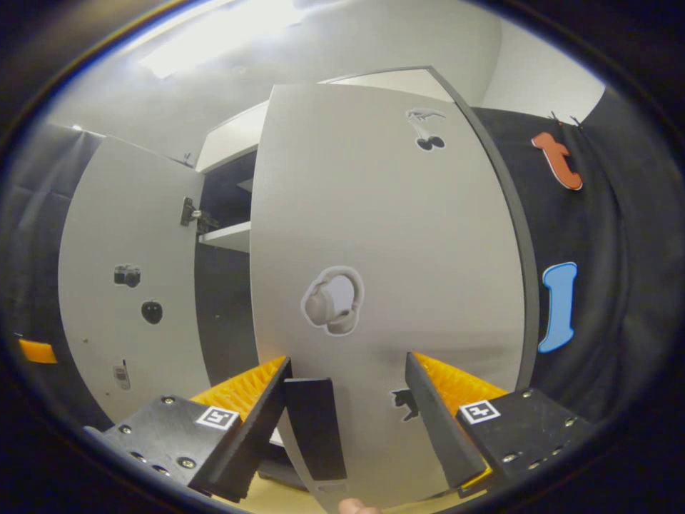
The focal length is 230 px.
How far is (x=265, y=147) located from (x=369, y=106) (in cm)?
13.0

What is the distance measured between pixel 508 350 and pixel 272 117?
0.363 m

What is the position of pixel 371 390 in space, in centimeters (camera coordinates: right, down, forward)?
(2.3, 12.1, 15.4)

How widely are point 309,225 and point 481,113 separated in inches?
36.06

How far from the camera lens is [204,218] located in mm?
393

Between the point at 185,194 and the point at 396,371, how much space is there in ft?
1.510

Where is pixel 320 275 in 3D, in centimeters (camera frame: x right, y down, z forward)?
(-1.7, 1.5, 17.1)

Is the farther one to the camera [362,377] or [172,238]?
[172,238]

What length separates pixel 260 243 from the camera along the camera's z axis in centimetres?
17.3

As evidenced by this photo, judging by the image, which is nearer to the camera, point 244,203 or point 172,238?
point 172,238

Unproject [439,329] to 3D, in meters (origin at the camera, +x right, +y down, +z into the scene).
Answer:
(0.079, 0.066, 0.165)

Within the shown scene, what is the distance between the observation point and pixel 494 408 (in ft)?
0.193

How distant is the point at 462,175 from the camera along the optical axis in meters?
0.196

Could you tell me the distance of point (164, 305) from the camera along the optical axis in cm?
29.2

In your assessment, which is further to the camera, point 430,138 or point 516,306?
point 430,138

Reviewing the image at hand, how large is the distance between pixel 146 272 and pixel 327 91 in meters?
0.393

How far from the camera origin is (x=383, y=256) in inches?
6.90

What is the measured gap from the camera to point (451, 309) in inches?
6.64

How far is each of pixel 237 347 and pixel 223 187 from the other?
40.3 cm

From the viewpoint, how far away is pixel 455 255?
0.584 ft

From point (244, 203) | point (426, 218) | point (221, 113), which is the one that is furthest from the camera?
point (221, 113)

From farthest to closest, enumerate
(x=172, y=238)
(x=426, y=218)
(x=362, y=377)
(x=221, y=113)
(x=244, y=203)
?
1. (x=221, y=113)
2. (x=244, y=203)
3. (x=172, y=238)
4. (x=426, y=218)
5. (x=362, y=377)

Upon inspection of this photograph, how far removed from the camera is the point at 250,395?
9.1 centimetres
